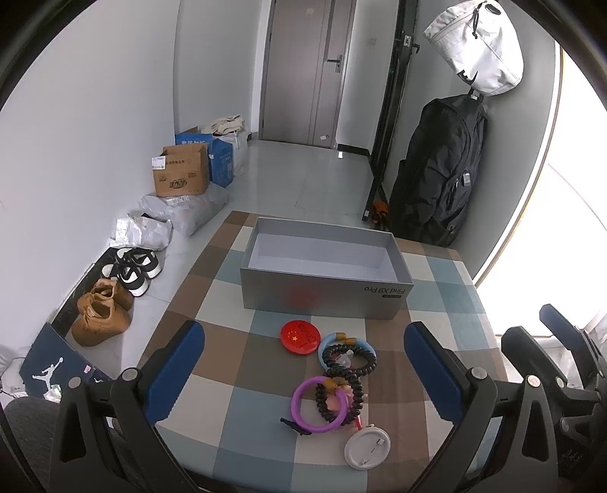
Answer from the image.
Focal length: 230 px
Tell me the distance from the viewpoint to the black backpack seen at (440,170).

About 43.6 centimeters.

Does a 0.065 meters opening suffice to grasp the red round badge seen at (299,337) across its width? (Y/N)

Y

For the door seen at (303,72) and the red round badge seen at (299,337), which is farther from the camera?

The door is further away.

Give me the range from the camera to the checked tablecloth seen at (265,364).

Its depth is about 20.6 centimeters.

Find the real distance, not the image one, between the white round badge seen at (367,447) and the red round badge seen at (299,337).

Estimated: 12.9 centimeters.

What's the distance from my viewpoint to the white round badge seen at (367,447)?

14.3 centimeters.

